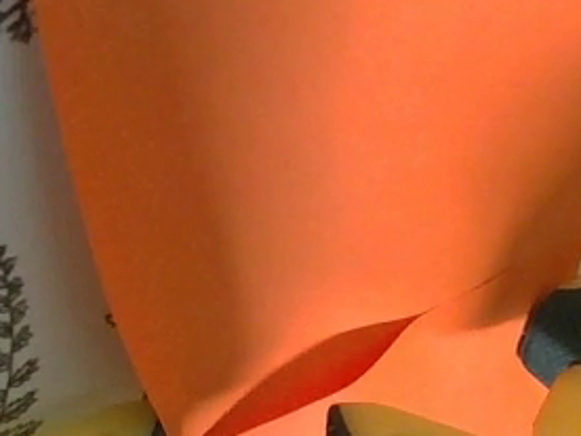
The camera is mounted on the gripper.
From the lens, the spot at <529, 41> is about 11.7 cm away.
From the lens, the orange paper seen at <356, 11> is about 9.4 cm away.
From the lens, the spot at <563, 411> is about 12.2 cm away.
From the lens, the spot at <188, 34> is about 8.2 cm away.
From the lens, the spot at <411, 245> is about 11.6 cm away.
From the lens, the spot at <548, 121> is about 12.7 cm away.
